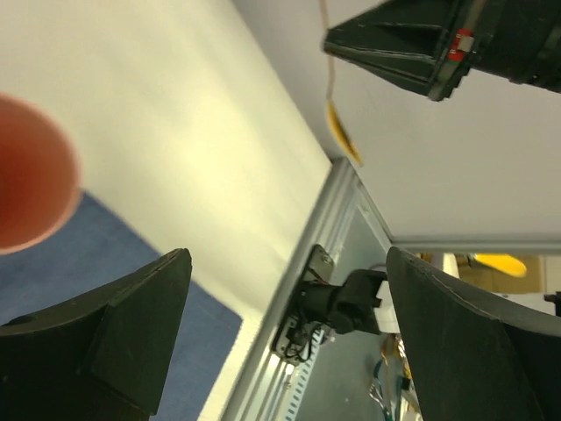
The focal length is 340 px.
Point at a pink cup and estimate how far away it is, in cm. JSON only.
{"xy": [39, 184], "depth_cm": 23.2}
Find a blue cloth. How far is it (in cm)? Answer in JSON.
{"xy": [96, 249], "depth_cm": 33.0}
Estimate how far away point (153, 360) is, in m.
0.109
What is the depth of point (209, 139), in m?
0.450
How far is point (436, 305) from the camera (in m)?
0.097
